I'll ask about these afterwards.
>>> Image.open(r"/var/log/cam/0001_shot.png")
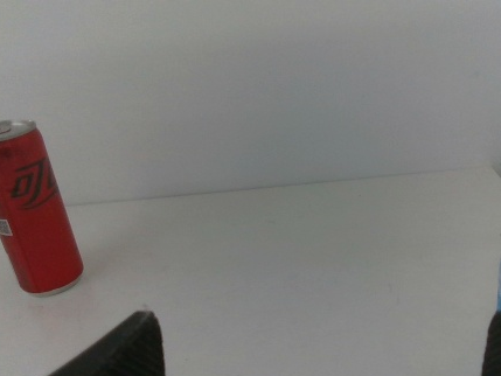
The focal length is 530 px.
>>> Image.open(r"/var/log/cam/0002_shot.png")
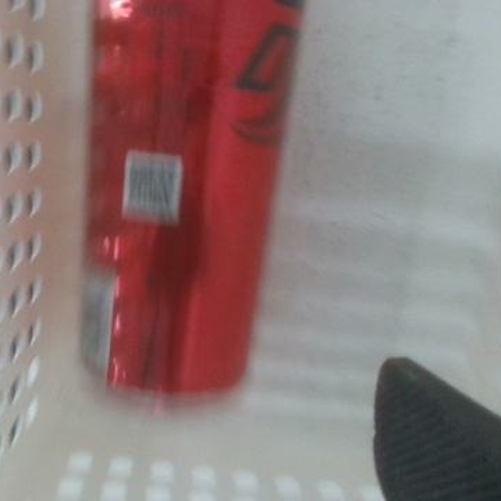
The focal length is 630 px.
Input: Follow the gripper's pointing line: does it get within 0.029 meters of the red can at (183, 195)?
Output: yes
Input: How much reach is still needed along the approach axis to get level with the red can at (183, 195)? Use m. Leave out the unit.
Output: 0.079
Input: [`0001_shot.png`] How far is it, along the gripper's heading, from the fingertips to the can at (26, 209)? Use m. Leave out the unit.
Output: 0.307
